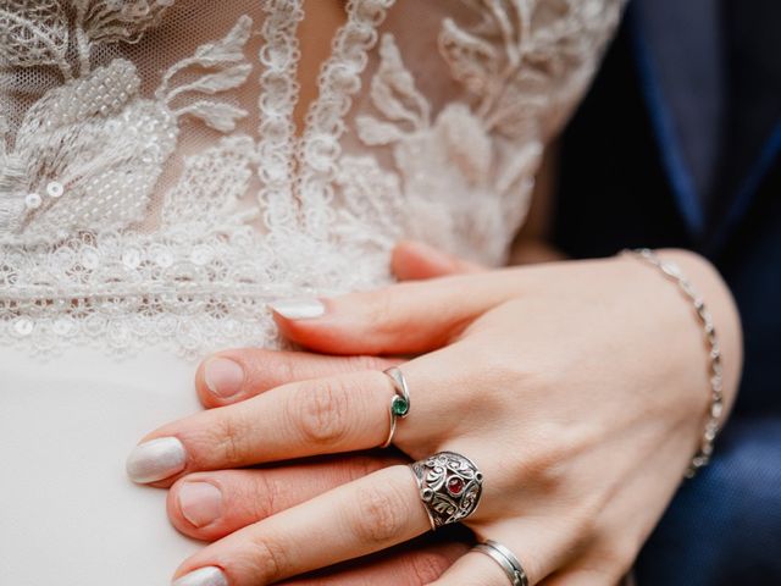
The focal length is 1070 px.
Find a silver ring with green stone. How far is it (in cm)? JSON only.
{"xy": [397, 401], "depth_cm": 24.7}
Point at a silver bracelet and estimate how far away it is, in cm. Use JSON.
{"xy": [713, 355], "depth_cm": 29.8}
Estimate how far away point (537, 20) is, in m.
0.292
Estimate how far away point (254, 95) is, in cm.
25.6
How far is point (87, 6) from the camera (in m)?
0.234
